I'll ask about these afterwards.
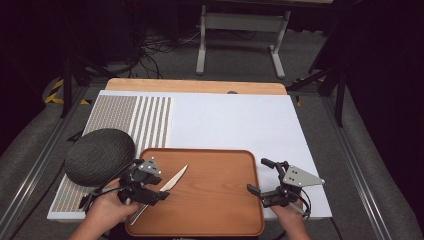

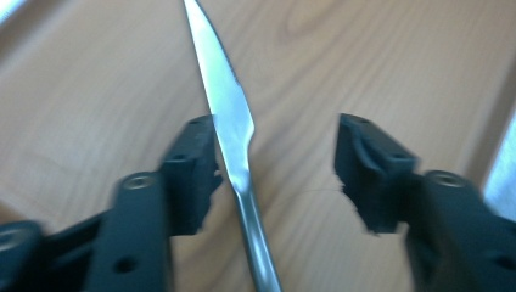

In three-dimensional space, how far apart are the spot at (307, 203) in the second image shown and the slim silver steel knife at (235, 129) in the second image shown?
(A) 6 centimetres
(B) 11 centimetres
(A) 6 centimetres
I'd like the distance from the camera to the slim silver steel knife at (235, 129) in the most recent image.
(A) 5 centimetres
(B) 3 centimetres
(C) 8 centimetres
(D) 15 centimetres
(D) 15 centimetres
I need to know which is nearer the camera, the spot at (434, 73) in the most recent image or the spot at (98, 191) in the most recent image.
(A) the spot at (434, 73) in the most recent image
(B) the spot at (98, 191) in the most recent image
(B) the spot at (98, 191) in the most recent image
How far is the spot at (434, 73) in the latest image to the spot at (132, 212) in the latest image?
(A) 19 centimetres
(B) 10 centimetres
(A) 19 centimetres
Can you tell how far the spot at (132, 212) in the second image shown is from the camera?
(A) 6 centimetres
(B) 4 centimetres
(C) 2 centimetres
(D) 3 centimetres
(A) 6 centimetres
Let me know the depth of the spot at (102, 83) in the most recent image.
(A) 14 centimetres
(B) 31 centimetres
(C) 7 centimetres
(A) 14 centimetres
